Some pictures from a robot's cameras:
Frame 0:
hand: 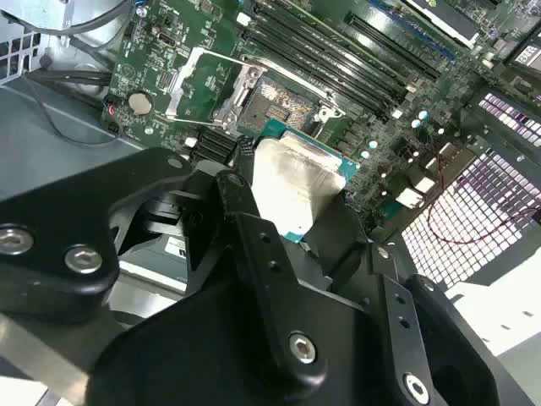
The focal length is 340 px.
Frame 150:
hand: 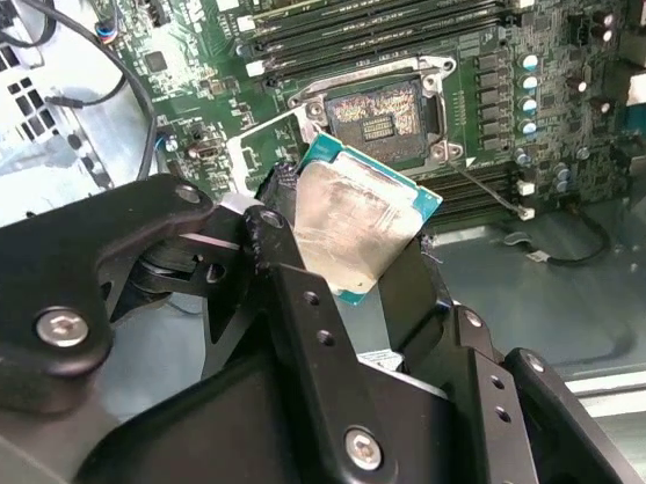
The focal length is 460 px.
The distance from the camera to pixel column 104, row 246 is 0.077 metres.
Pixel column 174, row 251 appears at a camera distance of 0.100 metres.
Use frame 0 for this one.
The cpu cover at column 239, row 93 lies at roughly 0.289 metres from the camera.
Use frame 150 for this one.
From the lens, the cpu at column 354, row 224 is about 0.147 metres away.
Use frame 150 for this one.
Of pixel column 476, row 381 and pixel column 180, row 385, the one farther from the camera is pixel column 180, row 385.
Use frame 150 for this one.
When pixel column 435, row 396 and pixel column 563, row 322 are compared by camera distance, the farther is pixel column 563, row 322.
